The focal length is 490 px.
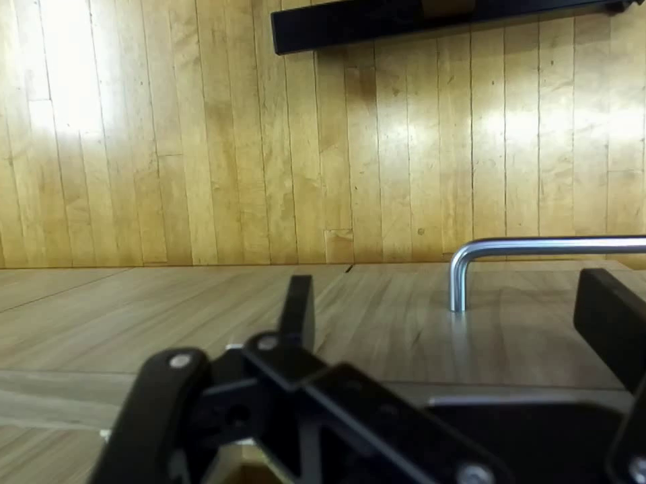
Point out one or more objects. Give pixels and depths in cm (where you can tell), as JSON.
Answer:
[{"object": "wooden floor", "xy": [389, 167], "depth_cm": 93.7}, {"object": "silver handle", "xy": [591, 246]}]

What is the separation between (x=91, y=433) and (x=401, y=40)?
0.81 metres

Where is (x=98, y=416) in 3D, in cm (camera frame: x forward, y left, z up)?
(36.1, 15.9, -12.4)

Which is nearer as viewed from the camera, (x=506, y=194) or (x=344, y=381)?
(x=344, y=381)

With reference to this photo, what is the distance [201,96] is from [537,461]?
102.3 centimetres

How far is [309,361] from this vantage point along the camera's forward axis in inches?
4.25

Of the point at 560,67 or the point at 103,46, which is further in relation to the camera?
the point at 103,46

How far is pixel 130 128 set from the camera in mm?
1052

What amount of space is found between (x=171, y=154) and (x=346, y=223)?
390mm

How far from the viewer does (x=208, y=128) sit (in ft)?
3.32

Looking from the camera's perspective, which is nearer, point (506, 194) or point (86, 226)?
point (506, 194)

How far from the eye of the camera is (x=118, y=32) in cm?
103.3

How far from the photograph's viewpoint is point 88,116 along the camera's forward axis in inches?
42.15

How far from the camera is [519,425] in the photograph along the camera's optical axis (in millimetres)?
89

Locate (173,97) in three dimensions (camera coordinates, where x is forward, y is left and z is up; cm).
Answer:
(102.2, 30.1, 29.5)

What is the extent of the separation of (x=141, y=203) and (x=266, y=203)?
0.28 meters

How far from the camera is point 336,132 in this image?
0.95m

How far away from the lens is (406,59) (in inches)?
35.73
